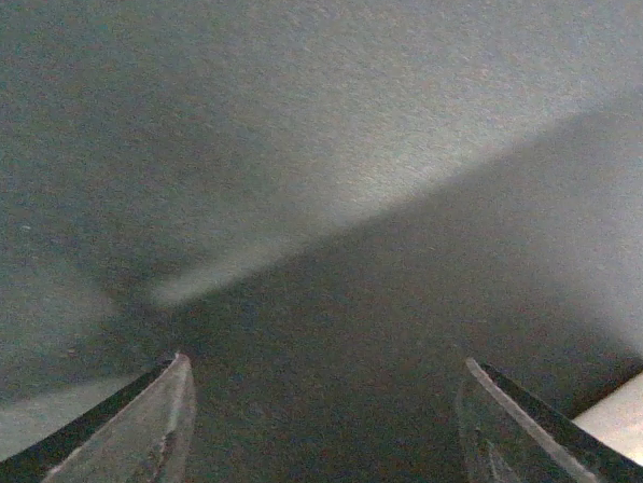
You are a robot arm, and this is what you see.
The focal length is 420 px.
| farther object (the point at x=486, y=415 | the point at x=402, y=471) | the point at x=402, y=471 |
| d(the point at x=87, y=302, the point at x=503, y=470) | 9.1 centimetres |
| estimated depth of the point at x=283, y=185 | 10.2 centimetres |
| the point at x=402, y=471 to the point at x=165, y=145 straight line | 13.0 centimetres |
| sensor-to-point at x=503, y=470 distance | 7.8 centimetres |
